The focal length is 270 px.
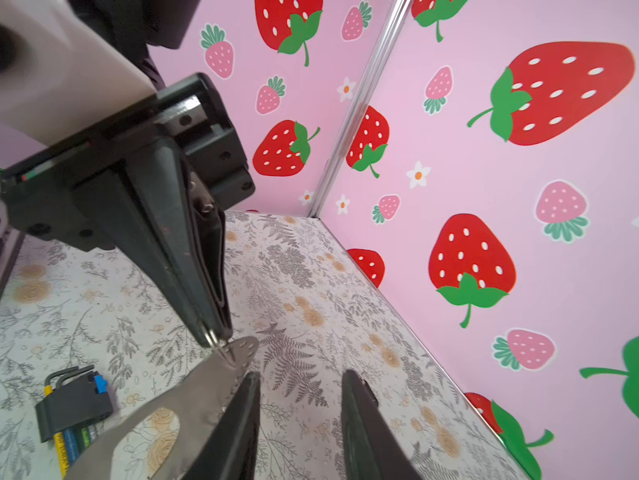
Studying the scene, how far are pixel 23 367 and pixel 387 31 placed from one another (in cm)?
96.8

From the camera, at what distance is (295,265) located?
673 mm

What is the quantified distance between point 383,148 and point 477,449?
654mm

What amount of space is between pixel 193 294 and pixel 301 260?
0.598 metres

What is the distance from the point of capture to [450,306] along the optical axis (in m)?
0.628

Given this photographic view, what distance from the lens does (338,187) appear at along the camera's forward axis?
91.3 centimetres

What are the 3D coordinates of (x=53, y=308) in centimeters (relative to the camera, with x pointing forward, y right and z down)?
(35.6, -37.8, 9.1)

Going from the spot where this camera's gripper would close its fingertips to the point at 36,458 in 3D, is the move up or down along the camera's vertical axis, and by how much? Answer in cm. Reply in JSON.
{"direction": "down", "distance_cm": 15.2}

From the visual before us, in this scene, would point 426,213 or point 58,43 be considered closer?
point 58,43

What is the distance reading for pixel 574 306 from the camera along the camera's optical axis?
0.476m

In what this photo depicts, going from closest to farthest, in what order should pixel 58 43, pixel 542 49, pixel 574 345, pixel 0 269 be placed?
pixel 58 43 < pixel 0 269 < pixel 574 345 < pixel 542 49

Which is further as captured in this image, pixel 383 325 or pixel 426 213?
pixel 426 213

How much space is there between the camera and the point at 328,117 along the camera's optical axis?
814mm

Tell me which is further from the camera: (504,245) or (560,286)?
(504,245)

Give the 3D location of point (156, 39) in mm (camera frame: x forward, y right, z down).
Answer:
(147, -95, -109)

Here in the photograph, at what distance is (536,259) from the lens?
1.692ft

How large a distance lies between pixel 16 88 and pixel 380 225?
0.757m

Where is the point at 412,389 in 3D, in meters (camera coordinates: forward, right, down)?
(0.524, 0.173, 0.261)

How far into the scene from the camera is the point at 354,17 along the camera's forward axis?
27.34 inches

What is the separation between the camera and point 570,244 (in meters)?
0.482

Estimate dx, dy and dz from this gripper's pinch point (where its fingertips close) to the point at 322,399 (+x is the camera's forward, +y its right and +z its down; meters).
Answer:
(0.333, 0.012, 0.186)

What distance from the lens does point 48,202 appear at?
102mm

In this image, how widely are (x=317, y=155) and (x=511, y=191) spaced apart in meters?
0.528

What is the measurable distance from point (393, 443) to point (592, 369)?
585 millimetres

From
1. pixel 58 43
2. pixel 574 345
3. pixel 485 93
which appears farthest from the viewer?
pixel 485 93

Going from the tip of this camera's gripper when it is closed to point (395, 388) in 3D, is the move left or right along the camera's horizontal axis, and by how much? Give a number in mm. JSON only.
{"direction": "right", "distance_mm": 144}

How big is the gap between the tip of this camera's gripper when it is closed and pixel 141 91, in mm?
131
